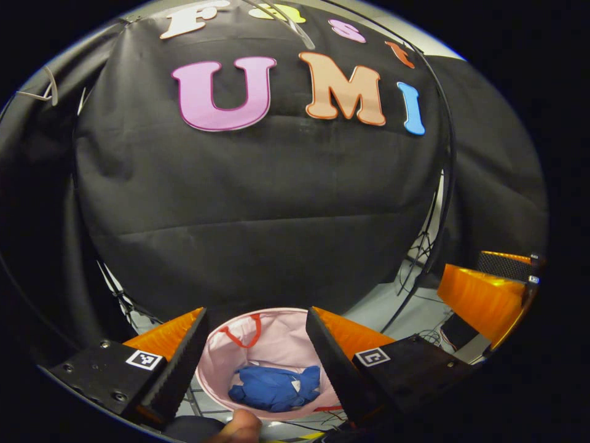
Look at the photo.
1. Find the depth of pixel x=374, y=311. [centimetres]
I'd say 128.0 cm.
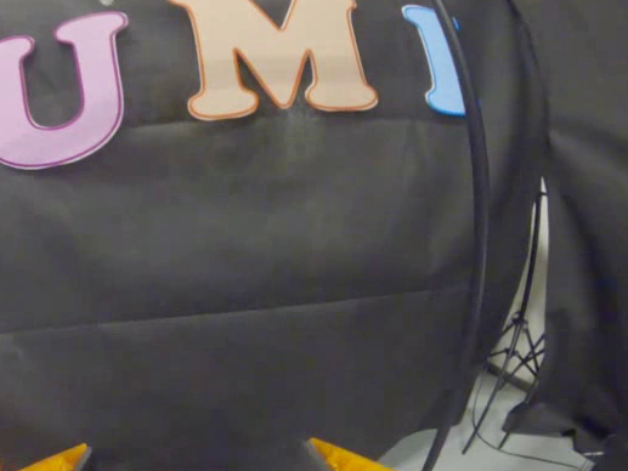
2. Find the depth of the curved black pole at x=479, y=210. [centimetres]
I'd say 37.0 cm.
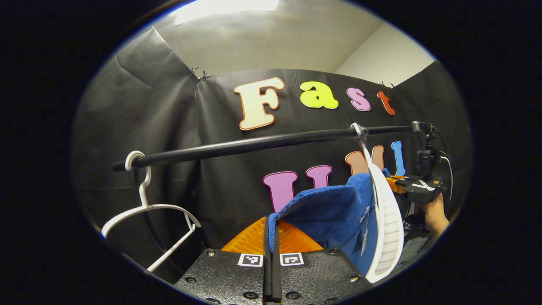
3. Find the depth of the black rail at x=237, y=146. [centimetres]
I'd say 14.2 cm.
